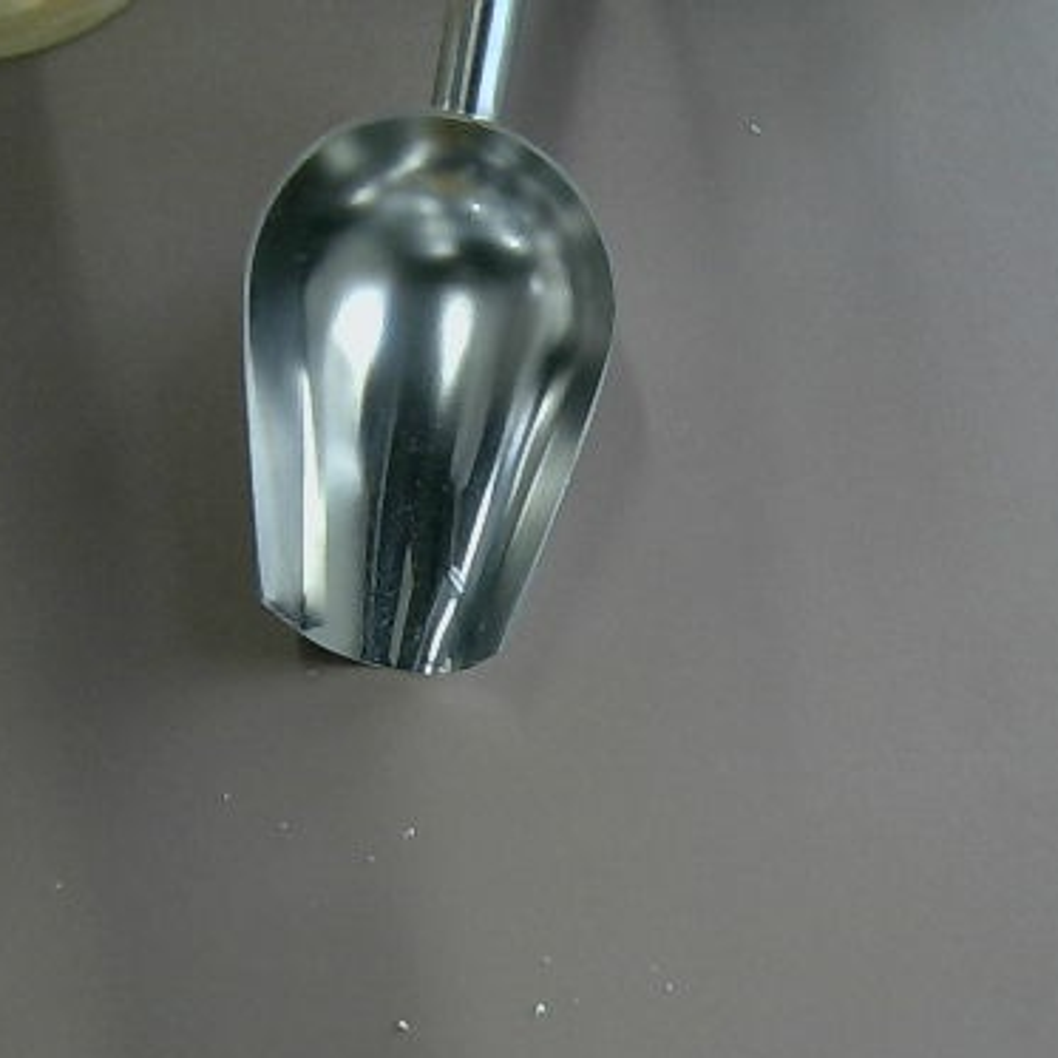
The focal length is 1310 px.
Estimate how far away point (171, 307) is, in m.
0.38
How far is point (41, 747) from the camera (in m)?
0.38
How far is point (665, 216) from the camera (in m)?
0.39
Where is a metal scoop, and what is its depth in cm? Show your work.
Location: (429, 304)
Edges: (431, 114), (431, 670)
Apparent size = 670 - 114 = 556 px
Physical size ≈ 14.5 cm
Depth = focal length × physical size / apparent size = 1310 × 14.5 / 556 = 34.2 cm
